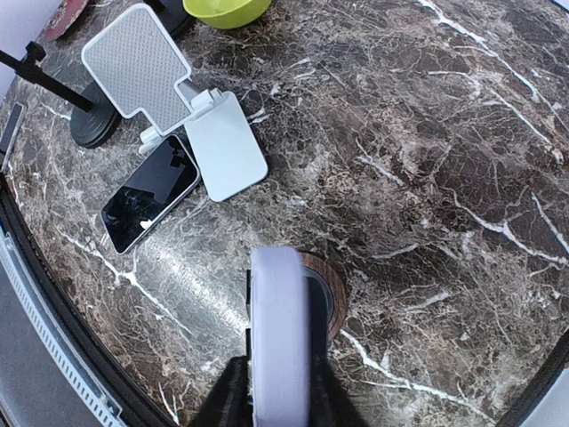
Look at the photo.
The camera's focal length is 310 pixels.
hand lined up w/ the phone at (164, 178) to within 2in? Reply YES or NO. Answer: NO
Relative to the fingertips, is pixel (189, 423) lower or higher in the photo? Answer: lower
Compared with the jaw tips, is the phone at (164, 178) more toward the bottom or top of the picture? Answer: top
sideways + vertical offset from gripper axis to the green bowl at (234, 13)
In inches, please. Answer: left 1.8in; up 6.4in
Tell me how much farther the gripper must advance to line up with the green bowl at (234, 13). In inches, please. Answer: 11.0in
